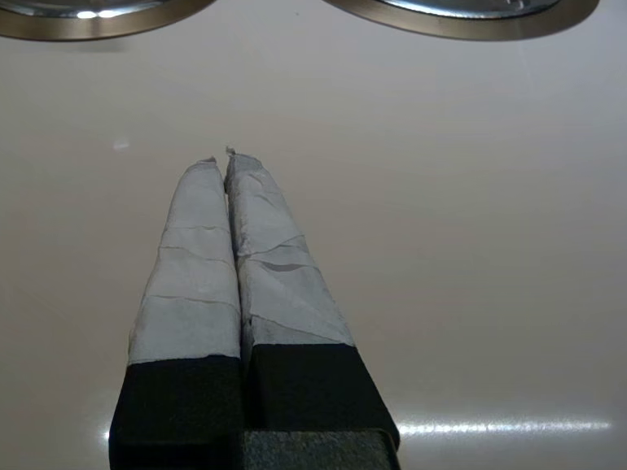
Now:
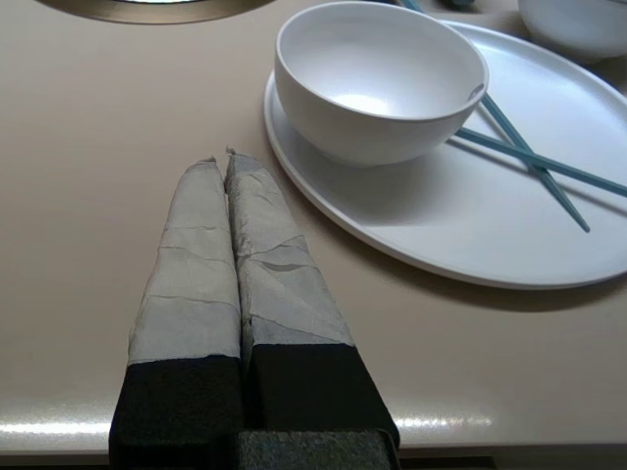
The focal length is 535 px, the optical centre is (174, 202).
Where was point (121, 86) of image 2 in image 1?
[505, 105]
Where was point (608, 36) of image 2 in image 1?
out of view
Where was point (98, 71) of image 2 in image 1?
[471, 89]
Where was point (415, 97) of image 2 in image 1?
out of view
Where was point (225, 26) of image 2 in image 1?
[560, 42]
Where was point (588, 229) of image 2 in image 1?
out of view
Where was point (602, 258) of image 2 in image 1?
out of view
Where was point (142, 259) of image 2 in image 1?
out of view
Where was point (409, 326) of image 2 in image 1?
out of view
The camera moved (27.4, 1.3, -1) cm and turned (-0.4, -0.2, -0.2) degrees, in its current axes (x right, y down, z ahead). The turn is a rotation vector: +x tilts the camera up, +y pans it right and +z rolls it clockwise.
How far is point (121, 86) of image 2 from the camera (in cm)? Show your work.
Same point in image 1: (505, 105)
Lens distortion: small
With the camera's turn undone = (505, 105) rotated by (0.4, 0.2, 0.2) degrees = (508, 102)
Shift in x = 508 - 121 = 387 px
Pixels from centre = 508 - 174 = 334 px
Depth = (focal length * move right - pixels from centre * move ahead) / shift = (535 * 27.4 - 334 * (-1)) / 387 = (14659 - (-334)) / 387 = 14993 / 387 = 38.7 cm
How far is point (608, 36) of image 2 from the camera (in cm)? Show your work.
Same point in image 1: out of view, so can't triangulate
Depth: about 36.6 cm
